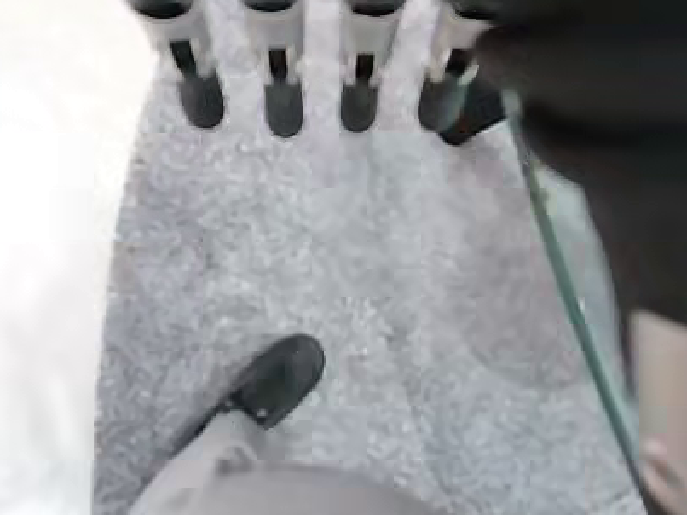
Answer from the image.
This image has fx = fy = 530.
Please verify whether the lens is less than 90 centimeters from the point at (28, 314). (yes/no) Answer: yes
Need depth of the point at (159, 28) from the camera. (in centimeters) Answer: roughly 10.5 centimeters
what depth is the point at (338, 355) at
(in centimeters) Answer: roughly 63.9 centimeters
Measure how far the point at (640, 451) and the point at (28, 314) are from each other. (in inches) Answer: roughly 26.5 inches
